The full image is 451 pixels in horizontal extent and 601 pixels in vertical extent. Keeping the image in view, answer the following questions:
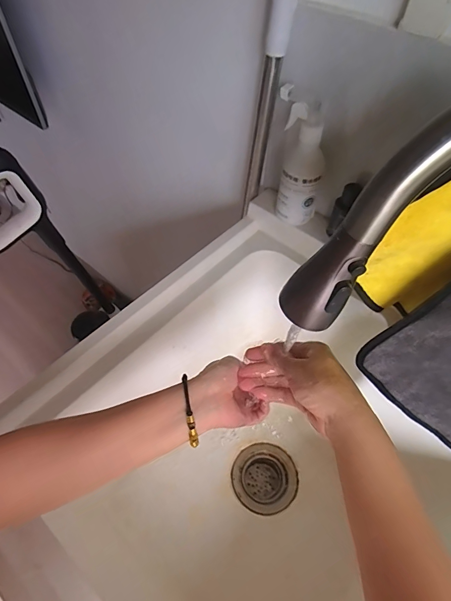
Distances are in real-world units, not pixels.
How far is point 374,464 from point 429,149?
0.715 ft

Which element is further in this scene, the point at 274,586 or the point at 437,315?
the point at 274,586

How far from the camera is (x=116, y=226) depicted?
1858mm

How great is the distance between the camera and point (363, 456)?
0.937ft

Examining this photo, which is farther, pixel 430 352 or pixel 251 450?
pixel 251 450

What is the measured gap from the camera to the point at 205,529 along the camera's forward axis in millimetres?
584

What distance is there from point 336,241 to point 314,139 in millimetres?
309

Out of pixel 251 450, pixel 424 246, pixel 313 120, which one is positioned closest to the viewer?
pixel 424 246

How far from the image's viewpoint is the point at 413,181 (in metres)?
0.216

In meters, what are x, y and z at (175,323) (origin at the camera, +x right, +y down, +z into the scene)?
(-0.073, 0.034, 0.554)

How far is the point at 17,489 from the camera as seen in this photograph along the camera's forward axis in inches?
12.13

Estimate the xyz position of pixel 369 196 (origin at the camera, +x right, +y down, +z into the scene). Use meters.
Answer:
(0.089, -0.064, 0.233)

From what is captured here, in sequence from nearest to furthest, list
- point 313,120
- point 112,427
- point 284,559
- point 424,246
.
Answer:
point 424,246
point 112,427
point 313,120
point 284,559

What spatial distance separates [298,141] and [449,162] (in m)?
0.342

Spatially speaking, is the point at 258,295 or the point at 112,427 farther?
the point at 258,295

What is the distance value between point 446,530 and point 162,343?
1.398ft

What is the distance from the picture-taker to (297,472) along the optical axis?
0.631m

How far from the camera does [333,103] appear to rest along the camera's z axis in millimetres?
476

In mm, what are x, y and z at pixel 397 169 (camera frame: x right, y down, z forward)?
(99, -75, 216)

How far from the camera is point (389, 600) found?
23.8 centimetres

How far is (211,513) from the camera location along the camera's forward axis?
596mm

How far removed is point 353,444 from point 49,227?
0.602m

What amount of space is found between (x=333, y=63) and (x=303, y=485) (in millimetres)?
617
